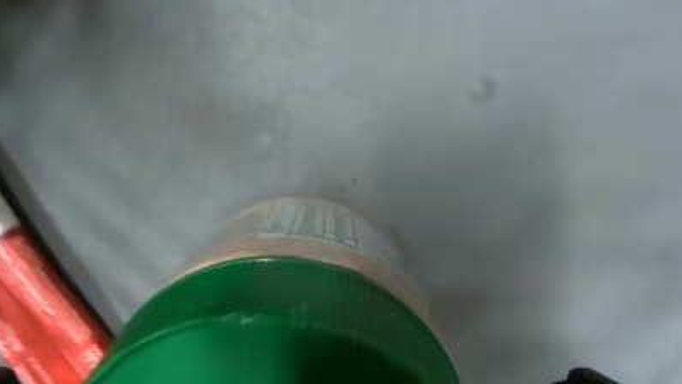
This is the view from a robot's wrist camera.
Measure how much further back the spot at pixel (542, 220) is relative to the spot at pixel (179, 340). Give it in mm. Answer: ~83 millimetres
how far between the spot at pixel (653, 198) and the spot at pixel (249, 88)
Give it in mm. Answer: ~111 millimetres
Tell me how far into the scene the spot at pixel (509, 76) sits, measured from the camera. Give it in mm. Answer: ~147 millimetres
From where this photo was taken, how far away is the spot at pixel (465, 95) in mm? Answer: ~148 millimetres
